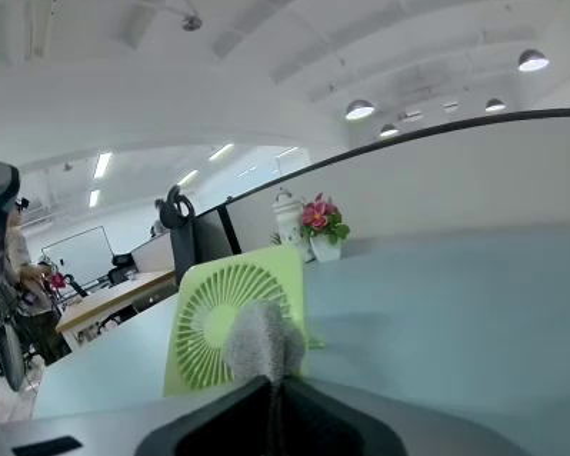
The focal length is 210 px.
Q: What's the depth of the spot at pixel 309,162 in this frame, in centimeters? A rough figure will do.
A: The camera is 518 cm from the spot at pixel 309,162.
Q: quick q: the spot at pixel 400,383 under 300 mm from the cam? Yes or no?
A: Yes
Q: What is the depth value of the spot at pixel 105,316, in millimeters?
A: Roughly 868 mm.
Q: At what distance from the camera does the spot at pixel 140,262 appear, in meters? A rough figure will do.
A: Estimated at 1.87 m.
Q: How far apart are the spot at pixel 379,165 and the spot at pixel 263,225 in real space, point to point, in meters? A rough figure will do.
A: Approximately 0.45 m.
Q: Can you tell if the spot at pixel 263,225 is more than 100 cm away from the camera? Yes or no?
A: No
